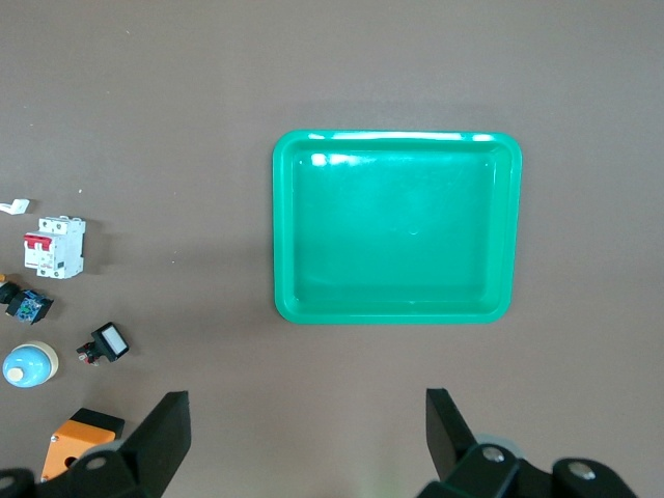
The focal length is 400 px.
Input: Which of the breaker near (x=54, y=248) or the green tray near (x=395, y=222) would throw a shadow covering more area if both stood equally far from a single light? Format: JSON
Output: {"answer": "the green tray"}
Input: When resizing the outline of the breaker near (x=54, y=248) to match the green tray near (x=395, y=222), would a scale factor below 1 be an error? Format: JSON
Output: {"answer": "yes"}
